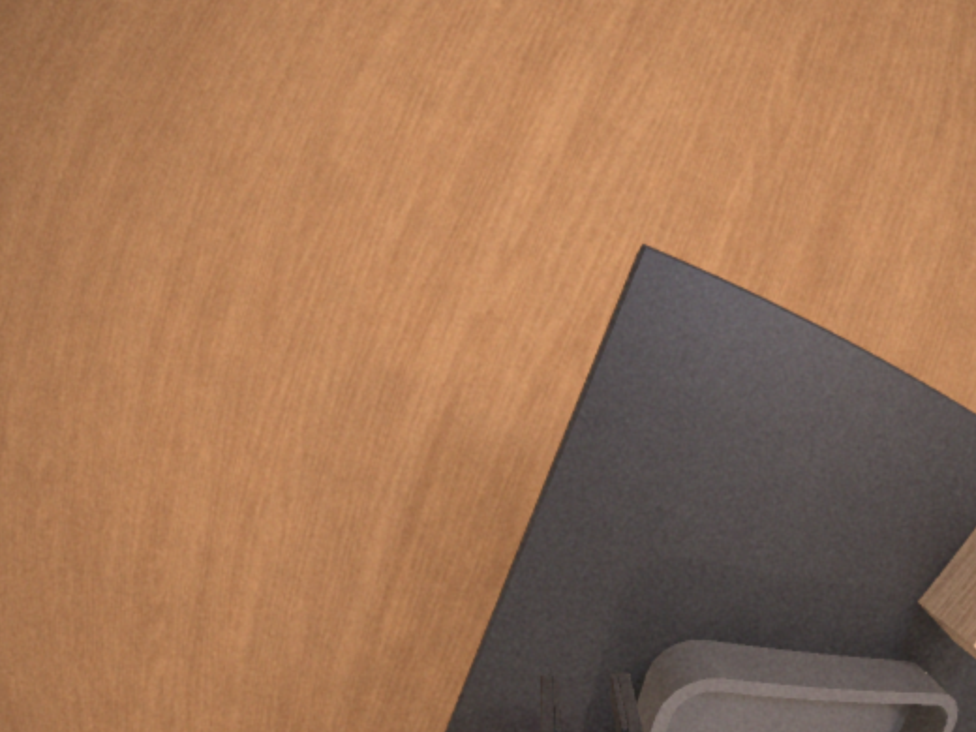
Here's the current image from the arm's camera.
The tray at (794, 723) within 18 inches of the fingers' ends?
Yes
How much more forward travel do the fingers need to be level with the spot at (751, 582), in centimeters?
12.3
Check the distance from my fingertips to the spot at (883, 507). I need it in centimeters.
20.9
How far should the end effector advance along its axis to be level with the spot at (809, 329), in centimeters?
12.5
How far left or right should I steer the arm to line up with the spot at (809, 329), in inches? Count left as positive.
-4.7
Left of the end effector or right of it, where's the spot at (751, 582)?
right
